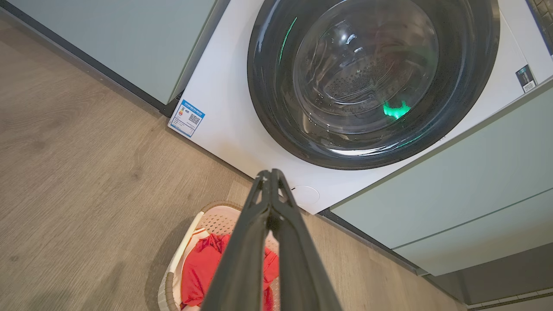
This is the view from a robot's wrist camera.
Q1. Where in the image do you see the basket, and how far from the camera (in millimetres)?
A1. column 189, row 235, 349 mm

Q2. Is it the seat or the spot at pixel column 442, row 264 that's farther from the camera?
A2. I can't tell, because I don't see any seat.

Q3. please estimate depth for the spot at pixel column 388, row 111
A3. ~503 mm

